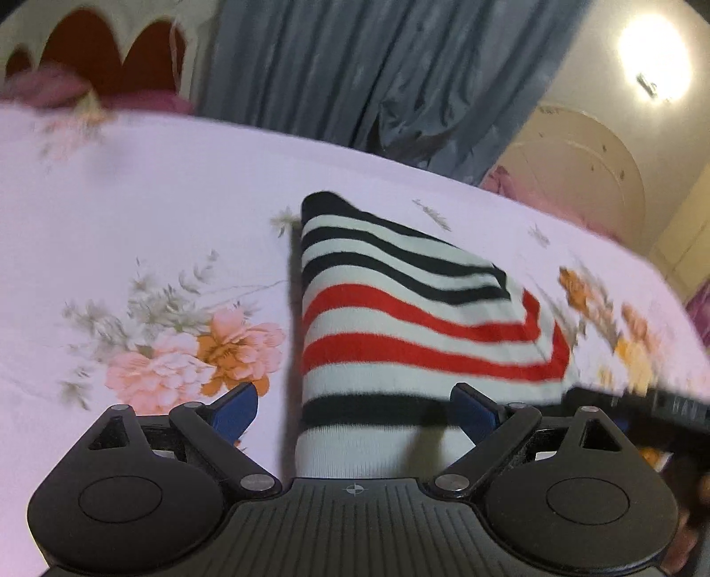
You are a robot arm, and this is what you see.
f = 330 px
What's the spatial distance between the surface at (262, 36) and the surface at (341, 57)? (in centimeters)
About 35.0 centimeters
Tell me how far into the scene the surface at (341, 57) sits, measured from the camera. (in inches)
About 43.6 inches
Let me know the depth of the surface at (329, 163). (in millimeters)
About 464 millimeters
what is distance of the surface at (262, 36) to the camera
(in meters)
About 0.991 meters
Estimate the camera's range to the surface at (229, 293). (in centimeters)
About 25.2 centimeters
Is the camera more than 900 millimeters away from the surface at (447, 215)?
Nope
